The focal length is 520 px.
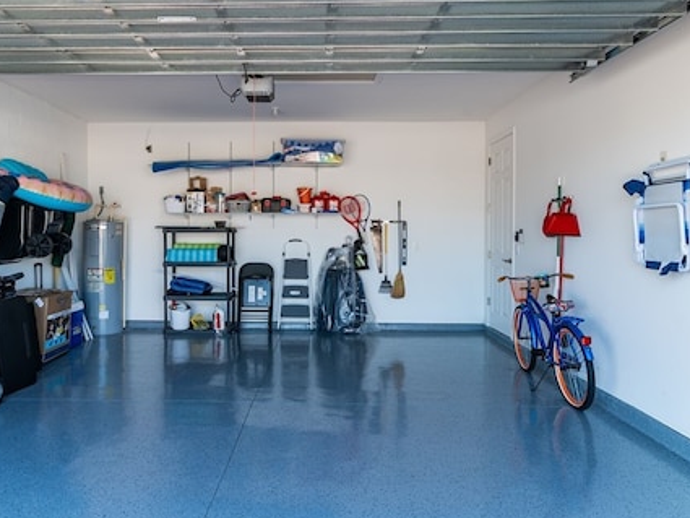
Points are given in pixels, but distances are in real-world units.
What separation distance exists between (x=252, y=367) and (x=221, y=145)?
10.5 feet

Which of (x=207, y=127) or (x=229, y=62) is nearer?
(x=229, y=62)

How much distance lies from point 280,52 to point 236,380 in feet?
9.30

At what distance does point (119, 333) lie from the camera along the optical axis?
21.5 feet

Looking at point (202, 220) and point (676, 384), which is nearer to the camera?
point (676, 384)

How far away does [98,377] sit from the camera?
4.66m

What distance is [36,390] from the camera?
4252 mm

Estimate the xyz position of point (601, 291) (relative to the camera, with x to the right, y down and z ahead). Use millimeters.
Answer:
(1979, 244, 4227)

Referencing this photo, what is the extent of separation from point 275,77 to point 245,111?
5.40 feet

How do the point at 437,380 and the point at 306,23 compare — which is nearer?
the point at 306,23

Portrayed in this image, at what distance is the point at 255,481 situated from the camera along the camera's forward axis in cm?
285

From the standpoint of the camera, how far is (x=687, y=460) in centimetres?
330

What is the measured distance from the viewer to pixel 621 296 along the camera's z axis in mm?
3980

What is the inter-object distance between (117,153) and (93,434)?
452 cm

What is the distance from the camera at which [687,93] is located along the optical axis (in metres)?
3.26

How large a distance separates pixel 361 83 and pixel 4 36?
303 centimetres

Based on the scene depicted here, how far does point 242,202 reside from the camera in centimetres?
665

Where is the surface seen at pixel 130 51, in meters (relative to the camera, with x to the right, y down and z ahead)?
(-1.56, -1.51, 3.61)

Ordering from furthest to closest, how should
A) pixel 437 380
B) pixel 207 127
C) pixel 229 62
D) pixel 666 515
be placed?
pixel 207 127 > pixel 437 380 > pixel 229 62 > pixel 666 515

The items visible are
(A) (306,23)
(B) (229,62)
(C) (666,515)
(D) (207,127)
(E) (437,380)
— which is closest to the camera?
(C) (666,515)

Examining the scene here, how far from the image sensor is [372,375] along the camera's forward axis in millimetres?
4997

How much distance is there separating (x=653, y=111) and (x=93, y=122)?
634 centimetres

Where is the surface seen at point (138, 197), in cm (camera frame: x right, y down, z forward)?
(-282, -85, 687)
